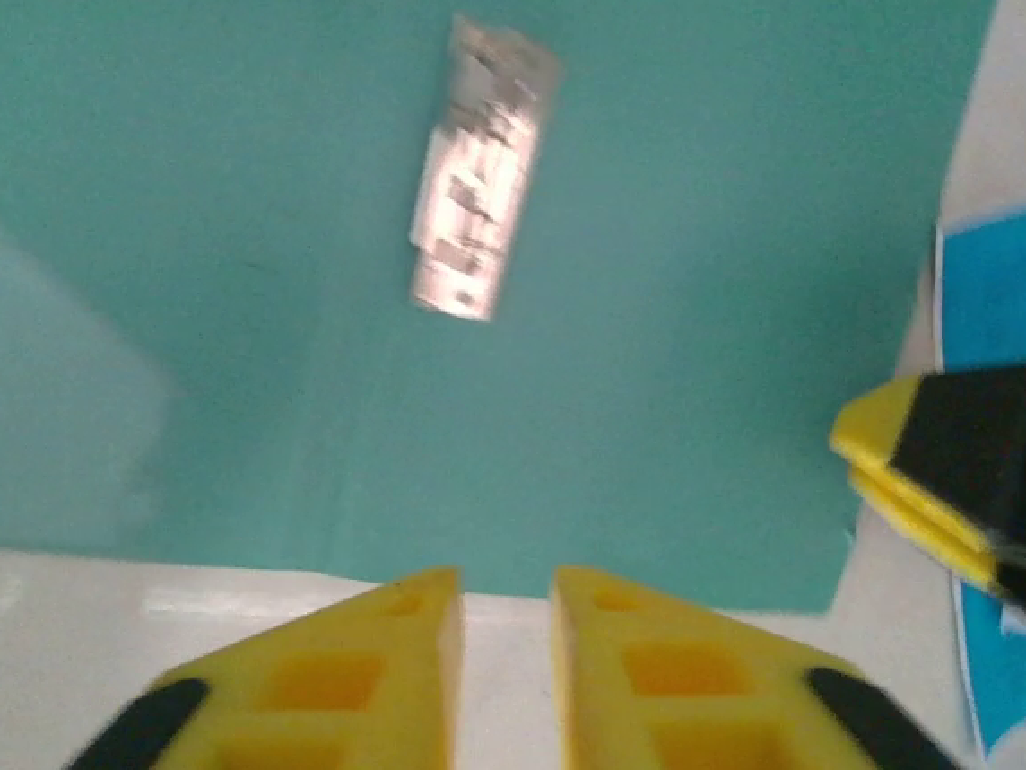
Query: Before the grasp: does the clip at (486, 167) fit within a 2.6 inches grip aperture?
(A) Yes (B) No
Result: A
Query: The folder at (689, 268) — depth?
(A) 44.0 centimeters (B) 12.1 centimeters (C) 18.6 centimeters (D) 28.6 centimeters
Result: D
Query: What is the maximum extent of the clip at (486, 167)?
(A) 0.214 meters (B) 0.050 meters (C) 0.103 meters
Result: C
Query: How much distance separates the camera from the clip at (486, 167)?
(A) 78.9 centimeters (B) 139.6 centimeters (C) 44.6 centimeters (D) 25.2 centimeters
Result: D
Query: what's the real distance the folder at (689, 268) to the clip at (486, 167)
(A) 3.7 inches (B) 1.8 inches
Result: A
